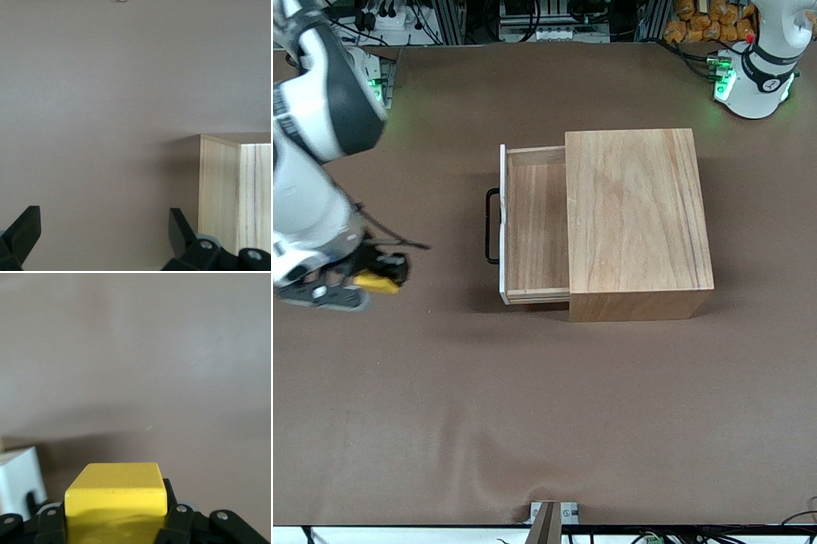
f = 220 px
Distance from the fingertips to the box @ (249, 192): 15.0 inches.
